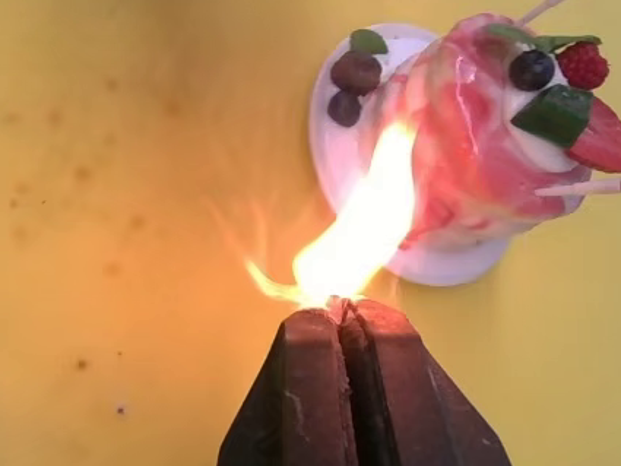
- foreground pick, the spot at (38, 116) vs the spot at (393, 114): spot at (38, 116)
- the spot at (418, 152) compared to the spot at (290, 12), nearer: spot at (418, 152)
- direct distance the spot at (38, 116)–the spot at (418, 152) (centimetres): 13.5
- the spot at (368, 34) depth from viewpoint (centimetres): 25.4
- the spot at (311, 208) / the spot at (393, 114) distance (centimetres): 5.0
